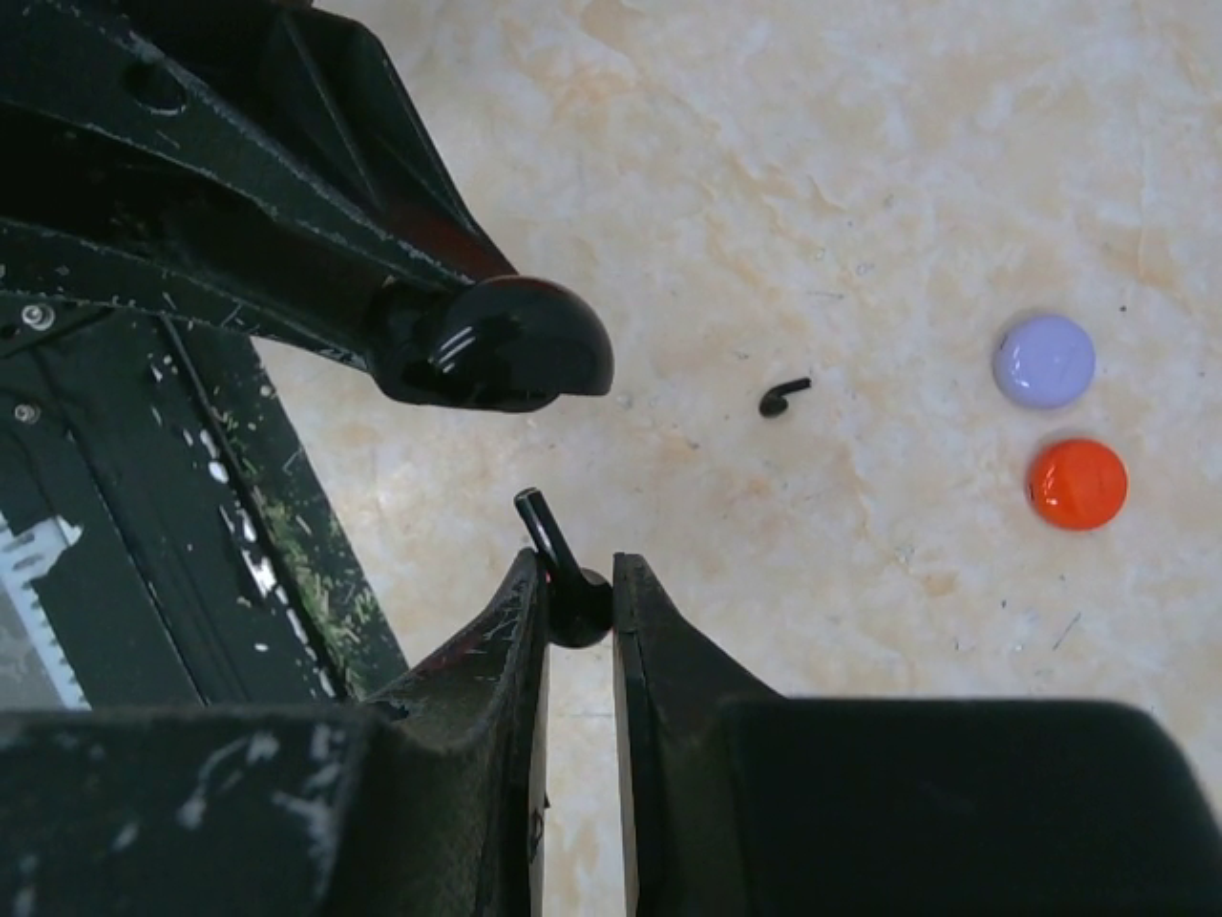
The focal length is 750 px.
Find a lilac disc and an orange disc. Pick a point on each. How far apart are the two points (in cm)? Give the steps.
Lilac disc: pixel (1045, 354), depth ≈ 38.3 cm
Orange disc: pixel (1075, 478), depth ≈ 38.6 cm
Difference across the image ≈ 6.7 cm
Depth difference = 38.6 - 38.3 = 0.3 cm
Total distance = √(difference across the image² + depth difference²) = √(6.7² + 0.3²) = 6.7 cm
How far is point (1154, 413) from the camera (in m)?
0.41
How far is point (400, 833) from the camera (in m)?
0.04
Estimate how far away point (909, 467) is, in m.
0.40
